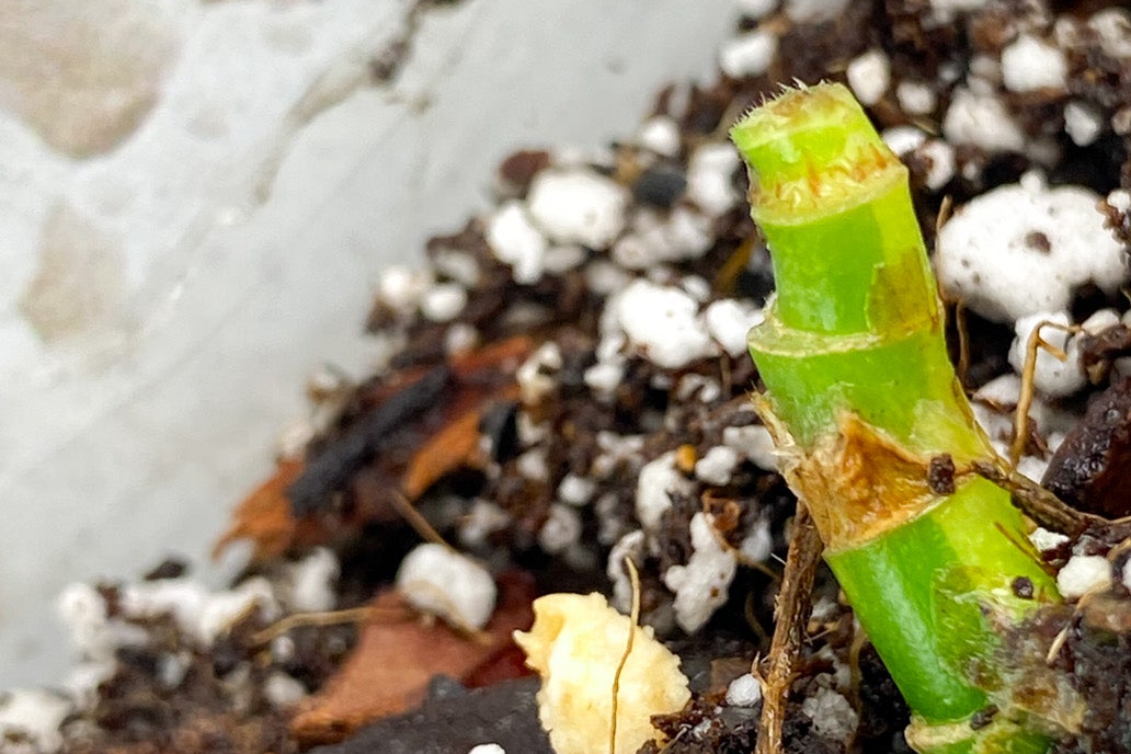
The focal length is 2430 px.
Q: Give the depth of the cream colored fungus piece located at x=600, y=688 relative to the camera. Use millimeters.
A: 134 mm
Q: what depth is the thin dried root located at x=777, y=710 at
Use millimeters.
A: 124 mm
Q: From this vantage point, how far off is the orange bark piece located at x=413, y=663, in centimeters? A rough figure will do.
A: 16 cm
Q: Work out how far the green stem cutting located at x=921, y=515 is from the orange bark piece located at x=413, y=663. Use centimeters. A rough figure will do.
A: 5 cm
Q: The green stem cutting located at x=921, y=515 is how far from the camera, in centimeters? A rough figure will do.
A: 11 cm
